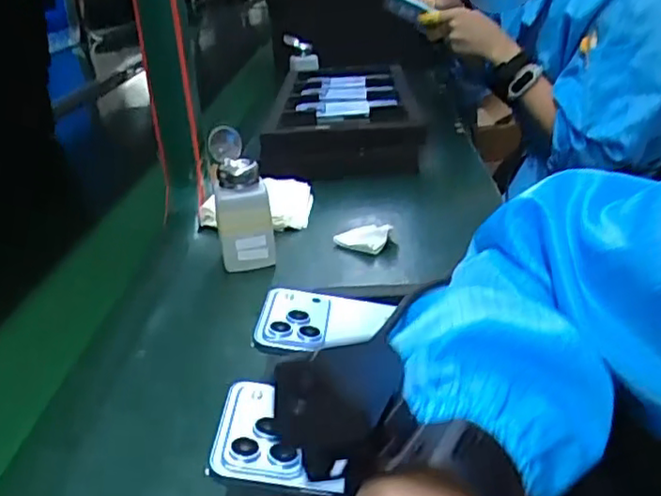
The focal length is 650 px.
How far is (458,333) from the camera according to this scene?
0.263 metres

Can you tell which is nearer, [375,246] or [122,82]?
[375,246]

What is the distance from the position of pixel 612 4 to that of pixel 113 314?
2.283ft

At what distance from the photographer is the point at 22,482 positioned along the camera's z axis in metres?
0.386

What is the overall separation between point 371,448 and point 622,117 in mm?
757

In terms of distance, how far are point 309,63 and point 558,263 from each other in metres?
0.997

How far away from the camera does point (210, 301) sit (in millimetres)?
597

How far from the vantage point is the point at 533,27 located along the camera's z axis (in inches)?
35.62

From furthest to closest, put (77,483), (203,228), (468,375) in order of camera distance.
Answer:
1. (203,228)
2. (77,483)
3. (468,375)

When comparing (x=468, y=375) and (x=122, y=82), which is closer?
(x=468, y=375)

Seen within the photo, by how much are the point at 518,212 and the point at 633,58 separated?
24.08 inches

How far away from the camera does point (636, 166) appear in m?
0.937

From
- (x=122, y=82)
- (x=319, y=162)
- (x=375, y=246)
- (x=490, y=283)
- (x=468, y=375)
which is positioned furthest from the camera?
(x=122, y=82)

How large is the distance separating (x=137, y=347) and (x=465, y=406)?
349mm

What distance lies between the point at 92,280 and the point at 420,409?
1.408ft

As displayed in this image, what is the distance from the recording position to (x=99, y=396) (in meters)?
0.460

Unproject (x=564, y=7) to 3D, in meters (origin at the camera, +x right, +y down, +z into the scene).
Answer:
(0.303, -0.312, 0.853)

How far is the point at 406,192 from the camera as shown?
0.819 meters

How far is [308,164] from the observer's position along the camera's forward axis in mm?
837

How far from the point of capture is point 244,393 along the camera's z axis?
0.387m

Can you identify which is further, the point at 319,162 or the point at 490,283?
the point at 319,162

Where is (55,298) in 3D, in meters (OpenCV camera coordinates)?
(-0.238, 0.044, 0.564)

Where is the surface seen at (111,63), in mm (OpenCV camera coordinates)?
(-801, -674, 2379)
